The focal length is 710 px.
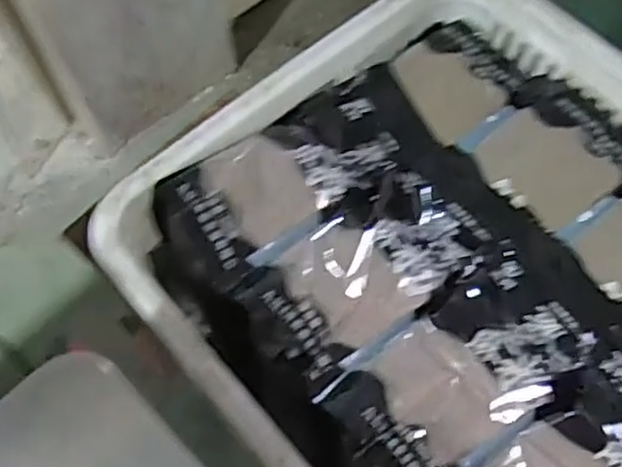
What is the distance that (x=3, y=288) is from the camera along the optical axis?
4.248ft

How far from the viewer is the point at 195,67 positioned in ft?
4.495

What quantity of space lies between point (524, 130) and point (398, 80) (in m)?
0.125

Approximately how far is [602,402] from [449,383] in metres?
0.113

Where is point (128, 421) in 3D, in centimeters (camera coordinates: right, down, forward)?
(-9.6, 9.9, 37.9)

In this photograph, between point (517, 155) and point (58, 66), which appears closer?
point (517, 155)

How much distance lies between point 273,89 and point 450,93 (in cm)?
16.4

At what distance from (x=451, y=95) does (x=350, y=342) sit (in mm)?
260

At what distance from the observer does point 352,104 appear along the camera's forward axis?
62.5cm

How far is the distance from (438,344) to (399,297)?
1.78 inches

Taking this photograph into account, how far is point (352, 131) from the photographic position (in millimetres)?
633

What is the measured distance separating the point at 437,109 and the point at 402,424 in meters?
0.292

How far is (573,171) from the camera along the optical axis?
58.1 centimetres

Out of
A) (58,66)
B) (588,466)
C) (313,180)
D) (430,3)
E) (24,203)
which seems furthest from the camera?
(24,203)

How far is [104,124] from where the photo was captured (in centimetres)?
132.1

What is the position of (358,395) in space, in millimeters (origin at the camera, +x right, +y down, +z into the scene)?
(31, 104, 457)

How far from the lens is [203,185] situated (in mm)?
533

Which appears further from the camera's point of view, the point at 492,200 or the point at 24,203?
the point at 24,203

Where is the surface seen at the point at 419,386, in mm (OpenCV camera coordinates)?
(71, 100, 465)

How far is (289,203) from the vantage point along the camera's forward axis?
54.0 cm

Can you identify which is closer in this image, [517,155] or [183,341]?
[183,341]

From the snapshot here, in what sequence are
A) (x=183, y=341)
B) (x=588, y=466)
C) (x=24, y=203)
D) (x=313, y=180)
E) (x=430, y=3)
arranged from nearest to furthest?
(x=588, y=466) < (x=183, y=341) < (x=313, y=180) < (x=430, y=3) < (x=24, y=203)

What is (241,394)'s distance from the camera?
46.8 cm
